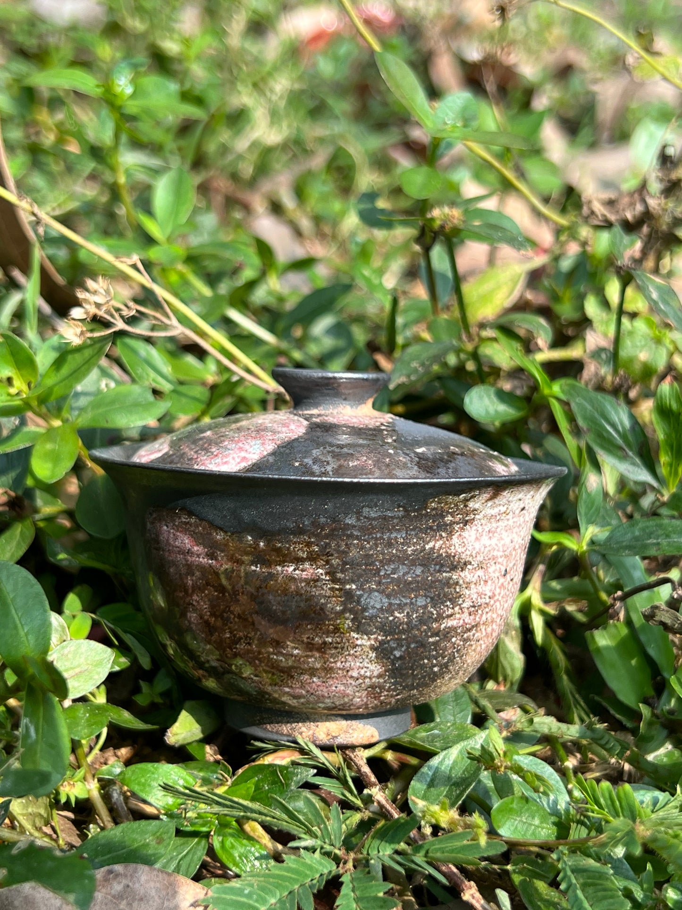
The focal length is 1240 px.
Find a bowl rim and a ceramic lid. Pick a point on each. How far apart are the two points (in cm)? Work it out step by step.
Bowl rim: at (238, 477), depth ≈ 24.5 cm
Ceramic lid: at (325, 437), depth ≈ 27.0 cm
Gap in the image plane ≈ 1.9 cm
Depth gap = 27.0 - 24.5 = 2.5 cm
Total distance = √(gap in the image plane² + depth gap²) = √(1.9² + 2.5²) = 3.1 cm
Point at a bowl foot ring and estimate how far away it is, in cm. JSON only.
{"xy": [315, 724], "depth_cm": 27.2}
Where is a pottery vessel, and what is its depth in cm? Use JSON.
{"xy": [324, 555], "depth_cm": 25.3}
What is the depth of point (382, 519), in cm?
25.2
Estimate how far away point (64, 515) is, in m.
0.321
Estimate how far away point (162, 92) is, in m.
0.349
